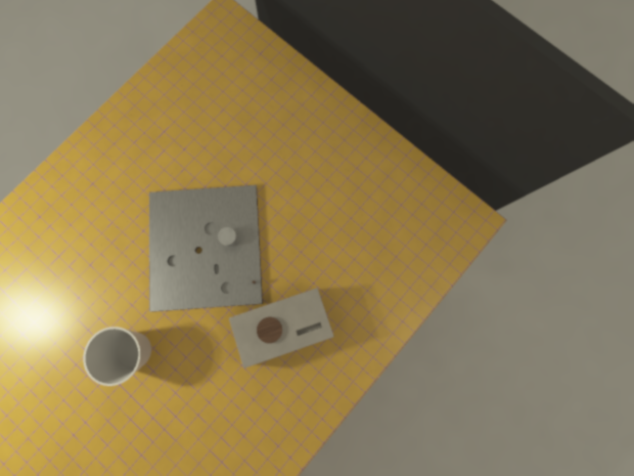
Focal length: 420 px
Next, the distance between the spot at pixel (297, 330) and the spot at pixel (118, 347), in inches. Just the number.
12.6
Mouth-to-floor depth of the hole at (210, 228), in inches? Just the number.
0.2
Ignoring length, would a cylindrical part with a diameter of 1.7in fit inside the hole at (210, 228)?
No.
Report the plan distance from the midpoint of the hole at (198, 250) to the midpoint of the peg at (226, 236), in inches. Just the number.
2.3
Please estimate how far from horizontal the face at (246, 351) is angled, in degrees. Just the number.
0
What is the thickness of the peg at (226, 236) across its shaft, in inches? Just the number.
1.3
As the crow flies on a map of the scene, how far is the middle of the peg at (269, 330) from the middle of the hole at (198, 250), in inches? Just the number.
7.6
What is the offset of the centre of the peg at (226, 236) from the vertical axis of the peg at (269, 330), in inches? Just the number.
7.0
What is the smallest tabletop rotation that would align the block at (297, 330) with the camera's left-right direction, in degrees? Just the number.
19
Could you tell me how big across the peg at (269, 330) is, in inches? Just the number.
1.7
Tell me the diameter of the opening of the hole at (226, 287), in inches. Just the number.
0.8
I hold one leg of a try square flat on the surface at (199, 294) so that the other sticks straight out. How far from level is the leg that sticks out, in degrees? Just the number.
90
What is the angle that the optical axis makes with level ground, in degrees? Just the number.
81
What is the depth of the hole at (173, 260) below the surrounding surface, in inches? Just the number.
0.3
